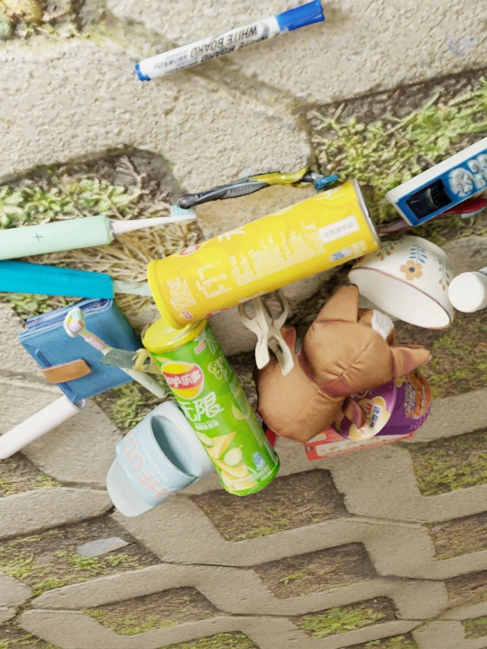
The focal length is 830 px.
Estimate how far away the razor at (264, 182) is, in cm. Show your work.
Edges: (179, 198), (339, 176)
True size across the line of sight ≈ 14.3 cm
Apparent size = sqrt((339 - 179)^2 + (198 - 176)^2) = 162 px
Distance = focal length * true size / apparent size = 830 * 14.3 / 162 = 73.3 cm
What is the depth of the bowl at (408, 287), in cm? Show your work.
Edges: (348, 275), (453, 275)
True size across the line of sight ≈ 10.5 cm
Apparent size = 453 - 348 = 105 px
Distance = focal length * true size / apparent size = 830 * 10.5 / 105 = 83.0 cm
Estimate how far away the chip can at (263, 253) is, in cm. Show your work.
Edges: (153, 297), (368, 213)
True size across the line of sight ≈ 21.6 cm
Apparent size = sqrt((368 - 153)^2 + (297 - 213)^2) = 231 px
Distance = focal length * true size / apparent size = 830 * 21.6 / 231 = 77.6 cm
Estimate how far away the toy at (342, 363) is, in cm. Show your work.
Edges: (257, 409), (391, 321)
True size across the line of sight ≈ 17.5 cm
Apparent size = sqrt((391 - 257)^2 + (409 - 321)^2) = 160 px
Distance = focal length * true size / apparent size = 830 * 17.5 / 160 = 90.8 cm
